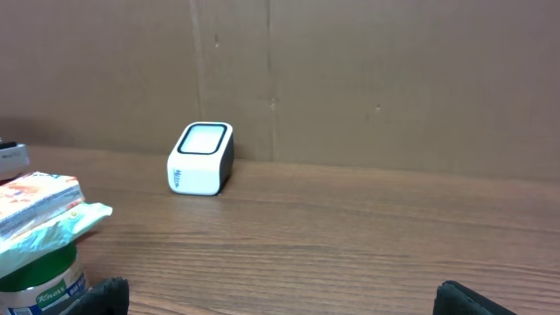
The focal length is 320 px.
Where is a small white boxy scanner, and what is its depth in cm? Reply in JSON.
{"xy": [202, 154], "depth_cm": 52.2}
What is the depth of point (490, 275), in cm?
35.0
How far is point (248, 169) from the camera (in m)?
0.622
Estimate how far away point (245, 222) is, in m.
0.456
